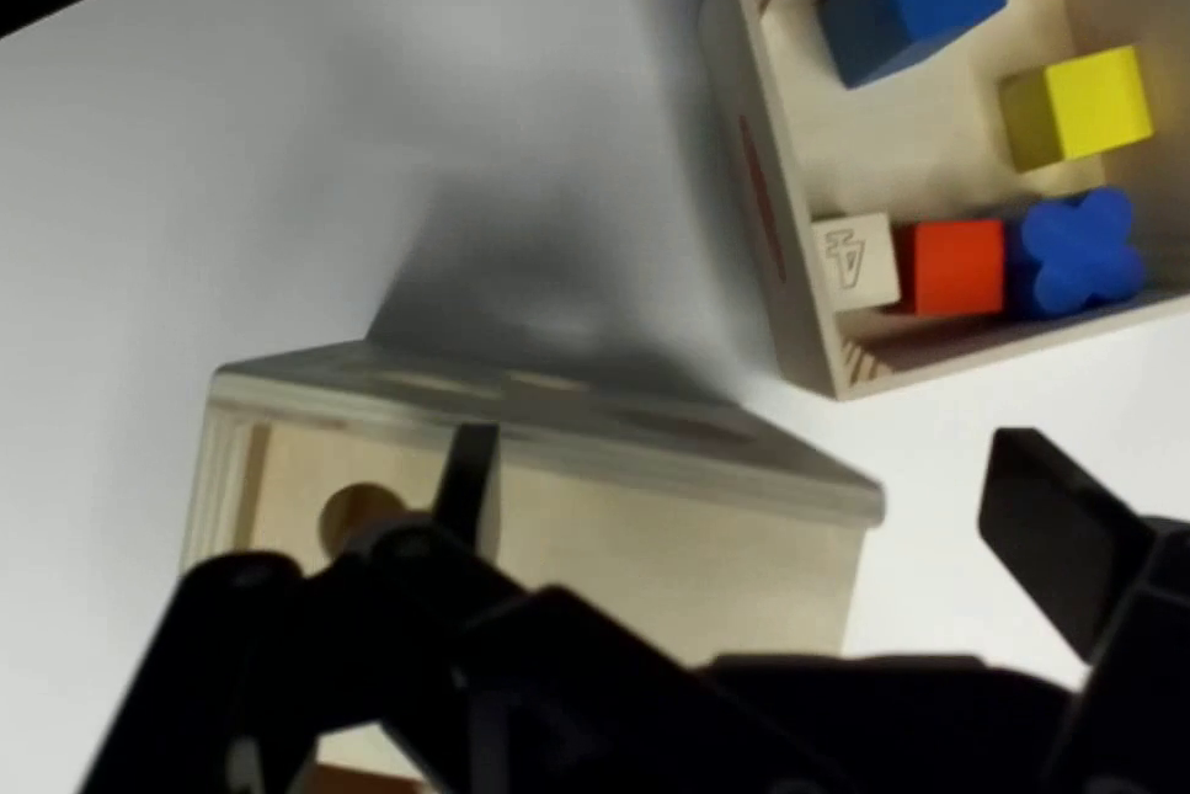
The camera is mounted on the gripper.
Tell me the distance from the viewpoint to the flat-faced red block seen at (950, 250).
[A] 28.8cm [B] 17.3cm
A
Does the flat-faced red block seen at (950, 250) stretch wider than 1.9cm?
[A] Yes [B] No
A
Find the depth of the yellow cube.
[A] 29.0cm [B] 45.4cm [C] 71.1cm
A
